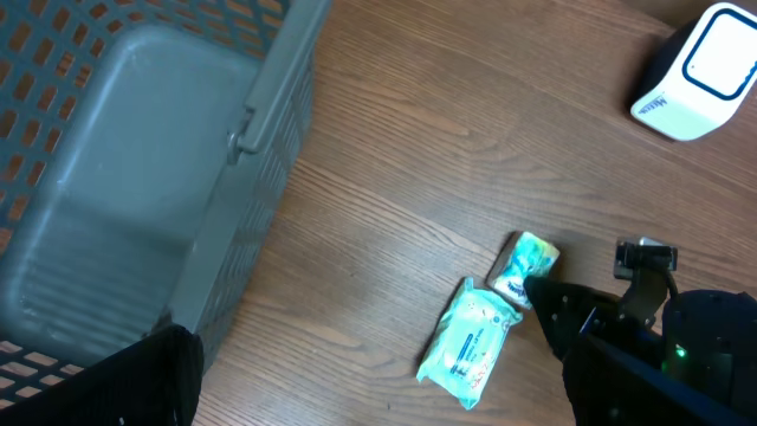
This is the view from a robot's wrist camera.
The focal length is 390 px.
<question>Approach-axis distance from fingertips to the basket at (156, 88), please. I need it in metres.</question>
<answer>About 0.371m.</answer>
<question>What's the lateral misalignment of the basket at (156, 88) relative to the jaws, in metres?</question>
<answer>Approximately 0.250m left.</answer>
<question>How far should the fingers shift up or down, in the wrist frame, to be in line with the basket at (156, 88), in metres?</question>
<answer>A correction of 0.012m up.</answer>
